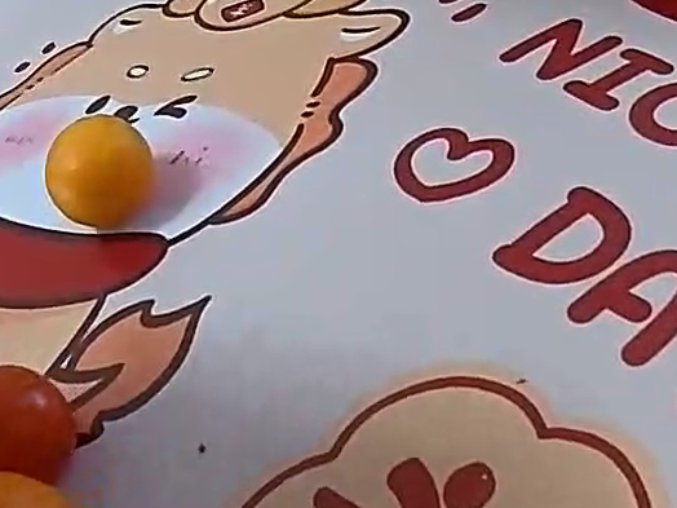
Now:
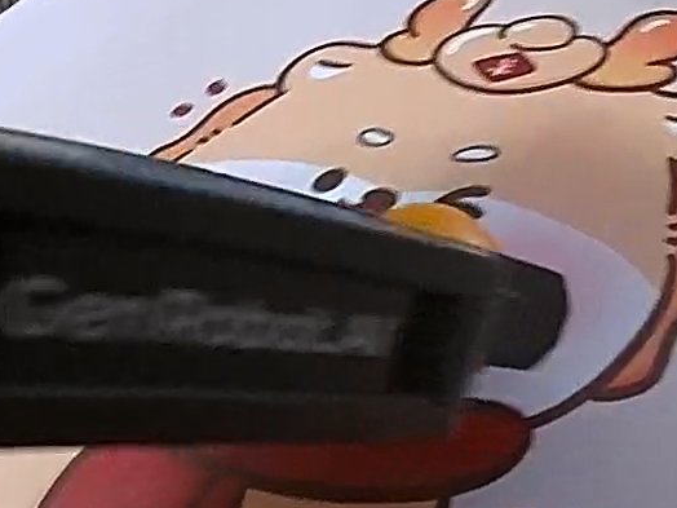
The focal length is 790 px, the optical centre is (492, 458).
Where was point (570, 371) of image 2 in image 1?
[202, 207]
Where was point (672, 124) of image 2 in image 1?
[344, 34]
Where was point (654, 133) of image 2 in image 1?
[327, 42]
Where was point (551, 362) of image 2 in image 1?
[191, 202]
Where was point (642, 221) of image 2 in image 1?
[289, 103]
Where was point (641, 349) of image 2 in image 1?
[256, 187]
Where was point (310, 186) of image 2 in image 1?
[85, 110]
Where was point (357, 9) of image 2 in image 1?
out of view
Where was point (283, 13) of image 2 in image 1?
out of view
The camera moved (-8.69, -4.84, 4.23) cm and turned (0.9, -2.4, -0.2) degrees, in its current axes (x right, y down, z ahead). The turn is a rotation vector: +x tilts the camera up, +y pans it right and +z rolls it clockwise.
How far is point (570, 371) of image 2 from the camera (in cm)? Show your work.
In image 1: (202, 207)
Lens distortion: too large to triangulate
Depth ≈ 16.2 cm
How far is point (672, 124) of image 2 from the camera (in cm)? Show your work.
In image 1: (344, 34)
Lens distortion: too large to triangulate
Depth ≈ 19.4 cm
